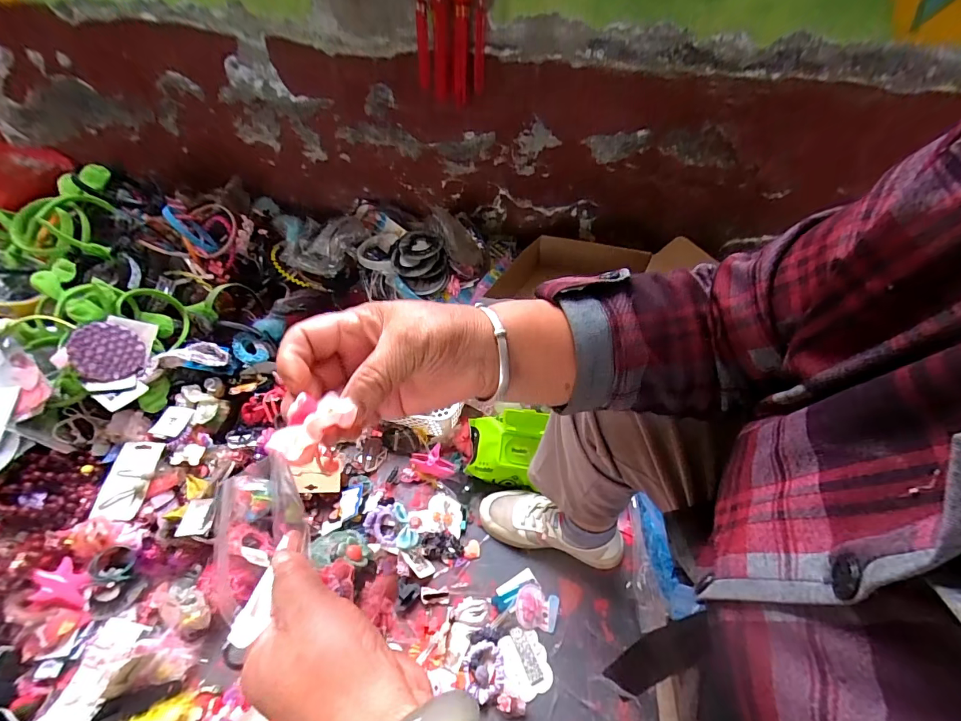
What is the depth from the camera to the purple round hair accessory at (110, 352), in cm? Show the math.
Edges: (66, 353), (146, 353)
Actual size across the view ≈ 13.6 cm
Apparent size = 146 - 66 = 80 px
Focal length ≈ 420 px
Depth = focal length · actual size / apparent size = 420 · 13.6 / 80 = 71.4 cm
